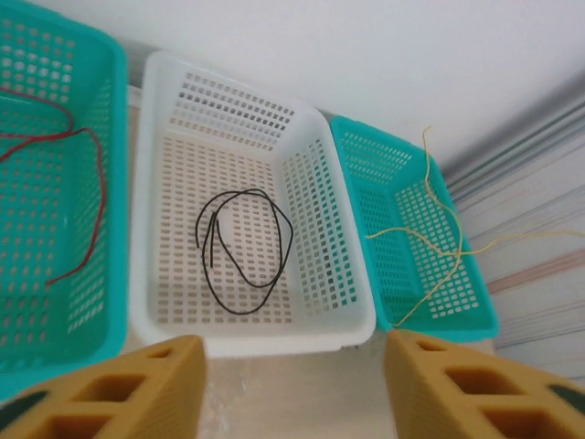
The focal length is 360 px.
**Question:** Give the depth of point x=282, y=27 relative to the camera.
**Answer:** 51.8 cm.

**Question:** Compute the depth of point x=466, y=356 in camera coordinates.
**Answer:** 7.4 cm.

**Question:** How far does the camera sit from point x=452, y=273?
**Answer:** 59.6 cm.

